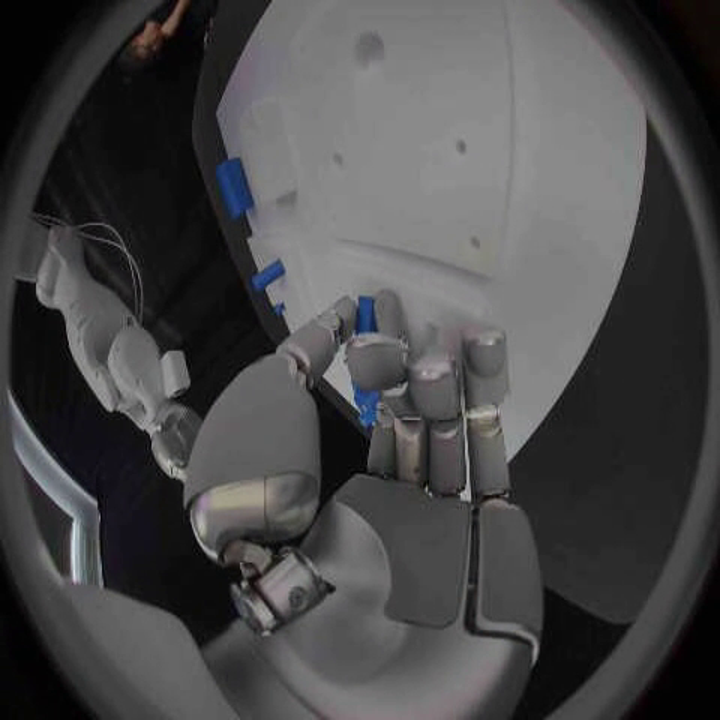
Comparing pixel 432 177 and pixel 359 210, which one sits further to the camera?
pixel 359 210

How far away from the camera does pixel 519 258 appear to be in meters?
0.067

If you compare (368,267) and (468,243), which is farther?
(368,267)

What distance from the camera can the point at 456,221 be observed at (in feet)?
0.237

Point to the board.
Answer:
[495, 152]

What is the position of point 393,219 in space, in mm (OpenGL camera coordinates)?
(15, 56, -92)

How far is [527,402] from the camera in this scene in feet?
0.318

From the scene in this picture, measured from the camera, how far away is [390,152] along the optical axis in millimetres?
73

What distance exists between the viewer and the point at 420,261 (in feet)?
0.329

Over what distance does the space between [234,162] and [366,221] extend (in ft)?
0.689

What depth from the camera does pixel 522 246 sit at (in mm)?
64

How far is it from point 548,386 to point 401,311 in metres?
0.093

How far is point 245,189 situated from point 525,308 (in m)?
0.290

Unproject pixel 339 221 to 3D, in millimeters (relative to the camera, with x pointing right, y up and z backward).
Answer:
(-15, 70, -118)

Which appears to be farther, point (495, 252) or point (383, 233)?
point (383, 233)

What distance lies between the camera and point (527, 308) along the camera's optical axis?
7.4 cm

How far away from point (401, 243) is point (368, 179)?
3.2 cm

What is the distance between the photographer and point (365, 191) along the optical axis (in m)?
0.094
